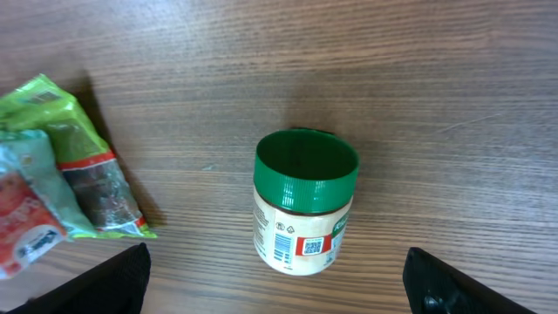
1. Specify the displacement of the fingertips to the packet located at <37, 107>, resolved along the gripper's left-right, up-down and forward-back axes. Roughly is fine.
Head 0.21 meters left, 0.01 meters up and 0.16 meters forward.
